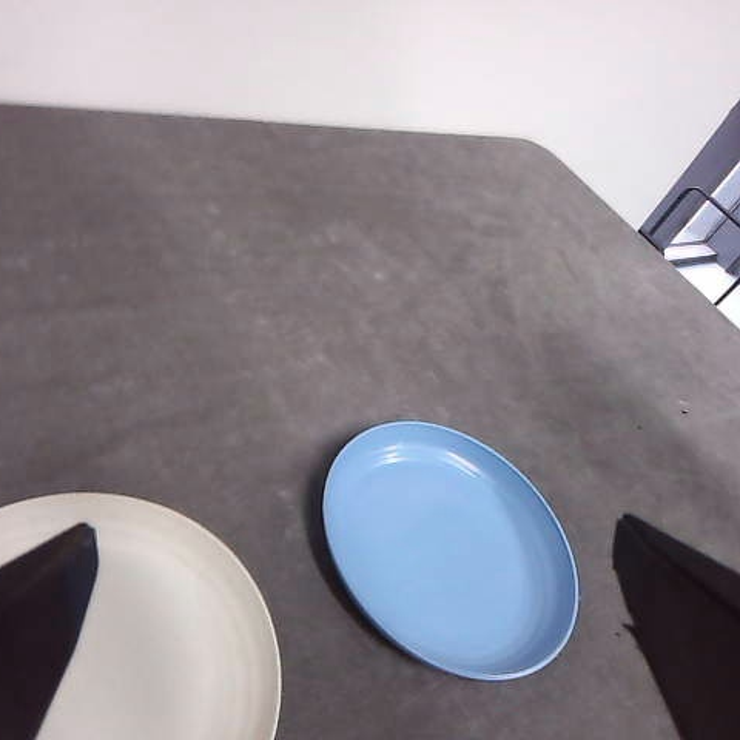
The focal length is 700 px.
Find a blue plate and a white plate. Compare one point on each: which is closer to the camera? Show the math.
Blue plate: at (450, 551), depth ≈ 51.2 cm
White plate: at (173, 662), depth ≈ 38.9 cm
Depths: 38.9 < 51.2
Answer: white plate
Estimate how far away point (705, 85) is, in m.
1.377
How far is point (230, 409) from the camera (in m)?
0.528
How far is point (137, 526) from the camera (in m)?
0.416
